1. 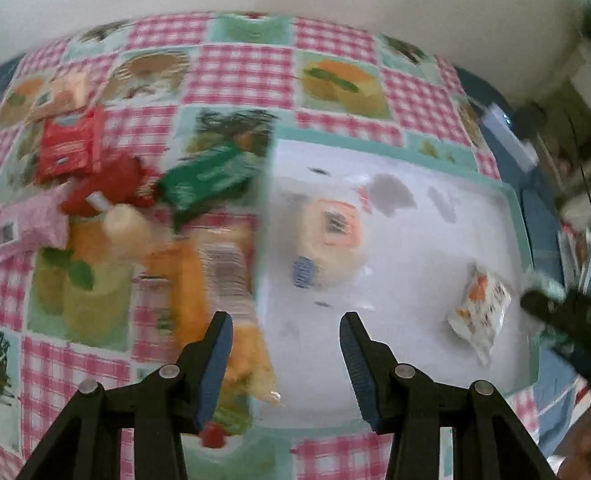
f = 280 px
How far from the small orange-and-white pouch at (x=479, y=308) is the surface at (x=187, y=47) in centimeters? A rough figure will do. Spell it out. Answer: forty-four centimetres
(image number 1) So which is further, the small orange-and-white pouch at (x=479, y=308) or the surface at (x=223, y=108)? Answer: the surface at (x=223, y=108)
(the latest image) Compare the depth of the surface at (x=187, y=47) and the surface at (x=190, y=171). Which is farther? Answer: the surface at (x=187, y=47)
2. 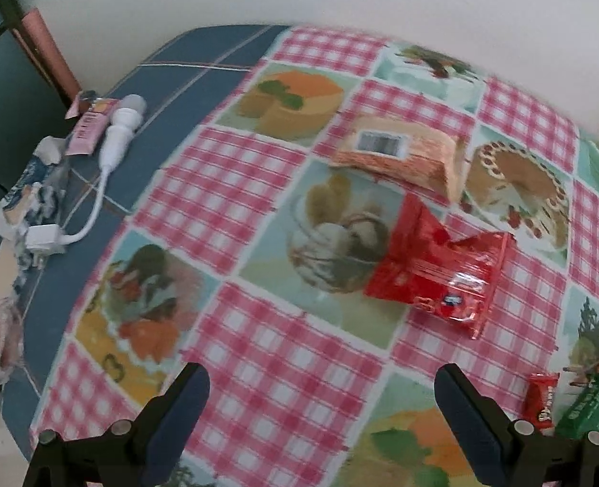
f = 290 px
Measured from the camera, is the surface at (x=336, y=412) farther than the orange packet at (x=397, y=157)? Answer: no
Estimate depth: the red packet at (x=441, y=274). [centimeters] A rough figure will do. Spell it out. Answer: fifteen centimetres
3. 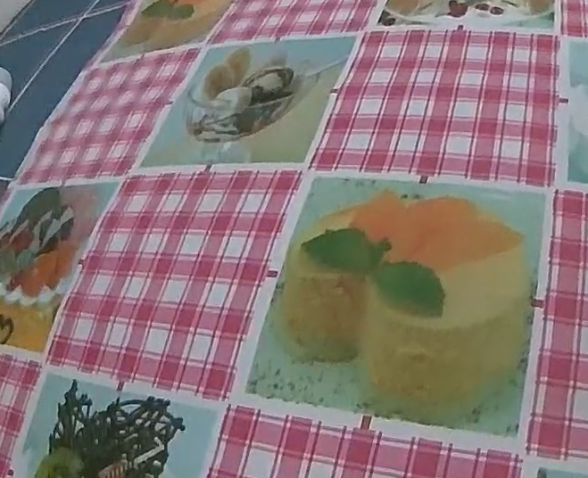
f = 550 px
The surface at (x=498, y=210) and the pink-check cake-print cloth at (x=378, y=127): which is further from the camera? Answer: the pink-check cake-print cloth at (x=378, y=127)
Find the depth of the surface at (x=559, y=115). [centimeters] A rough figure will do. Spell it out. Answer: twenty-five centimetres
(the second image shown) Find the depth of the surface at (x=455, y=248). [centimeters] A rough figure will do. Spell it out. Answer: sixteen centimetres
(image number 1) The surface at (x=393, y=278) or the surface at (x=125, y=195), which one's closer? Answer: the surface at (x=125, y=195)
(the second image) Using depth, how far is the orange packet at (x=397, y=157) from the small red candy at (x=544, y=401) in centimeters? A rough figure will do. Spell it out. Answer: twenty centimetres
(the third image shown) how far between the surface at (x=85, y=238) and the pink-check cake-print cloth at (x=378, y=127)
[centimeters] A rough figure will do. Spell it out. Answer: eighteen centimetres
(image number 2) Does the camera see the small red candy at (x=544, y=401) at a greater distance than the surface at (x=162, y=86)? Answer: no
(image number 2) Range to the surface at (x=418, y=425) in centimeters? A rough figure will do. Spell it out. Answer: fourteen centimetres
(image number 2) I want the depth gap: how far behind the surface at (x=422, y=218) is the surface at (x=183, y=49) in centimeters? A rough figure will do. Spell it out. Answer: twenty-four centimetres
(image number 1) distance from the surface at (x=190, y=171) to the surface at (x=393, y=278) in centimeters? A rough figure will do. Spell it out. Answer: eighteen centimetres
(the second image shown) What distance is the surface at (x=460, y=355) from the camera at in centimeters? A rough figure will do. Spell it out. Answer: sixteen centimetres
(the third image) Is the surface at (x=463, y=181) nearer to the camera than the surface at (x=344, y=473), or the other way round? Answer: the surface at (x=344, y=473)
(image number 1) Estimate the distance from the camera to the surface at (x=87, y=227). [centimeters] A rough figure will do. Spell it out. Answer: nineteen centimetres
